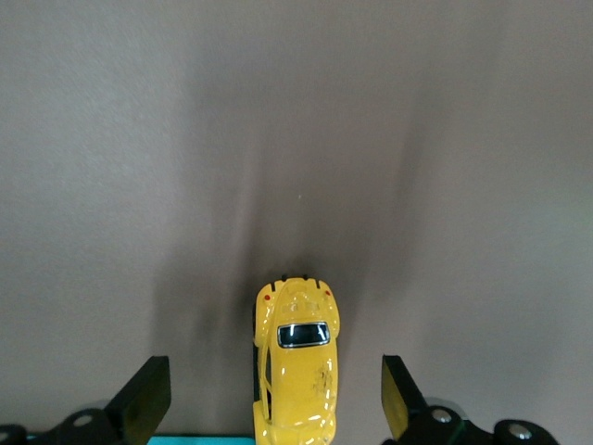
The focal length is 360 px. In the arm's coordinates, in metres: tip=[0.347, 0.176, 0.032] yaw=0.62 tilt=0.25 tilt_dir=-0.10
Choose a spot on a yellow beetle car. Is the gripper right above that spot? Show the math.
Yellow beetle car: at (296, 372)
Going straight down, the gripper lands at: (275, 357)
Error right in the picture ~ 0.009 m
Error up in the picture ~ -0.006 m
Picture right, in the arm's axes = (cos(yaw), sin(yaw)) = (cos(0.62), sin(0.62)) = (0.814, 0.581)
Picture up, in the arm's axes = (-sin(yaw), cos(yaw)) = (-0.581, 0.814)
Move = error right * picture right + error up * picture up = 0.009 * (0.814, 0.581) + (-0.006) * (-0.581, 0.814) = (0.011, 0.000) m
Goal = tip + move = (0.347, 0.176) + (0.011, 0.000) = (0.358, 0.176) m
Distance to move = sqrt(0.011**2 + 0.000**2) = 0.011 m
Lined up (within 0.02 m)? 0.011 < 0.02, so yes
